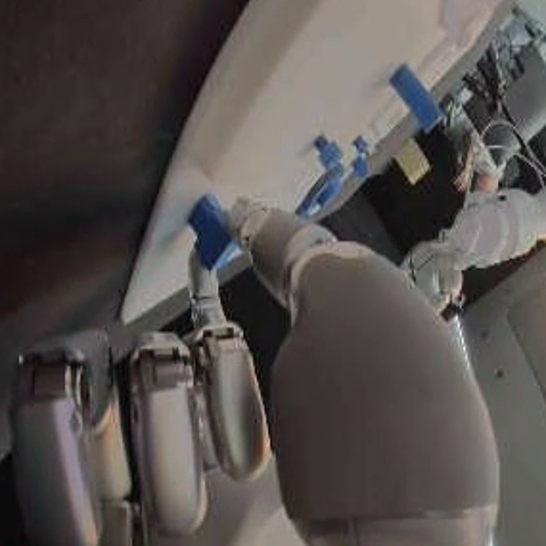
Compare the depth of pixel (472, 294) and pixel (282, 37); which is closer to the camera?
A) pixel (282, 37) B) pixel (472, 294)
A

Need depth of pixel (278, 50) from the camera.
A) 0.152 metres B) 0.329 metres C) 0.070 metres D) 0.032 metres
C

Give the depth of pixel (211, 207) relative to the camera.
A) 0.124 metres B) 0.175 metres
A

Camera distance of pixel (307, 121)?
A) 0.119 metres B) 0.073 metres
A

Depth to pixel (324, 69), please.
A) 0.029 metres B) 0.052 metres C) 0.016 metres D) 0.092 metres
D

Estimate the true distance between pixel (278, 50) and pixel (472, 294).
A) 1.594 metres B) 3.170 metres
B

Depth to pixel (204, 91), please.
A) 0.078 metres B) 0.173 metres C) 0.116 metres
A

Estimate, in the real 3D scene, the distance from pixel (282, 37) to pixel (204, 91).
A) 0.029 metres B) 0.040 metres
A

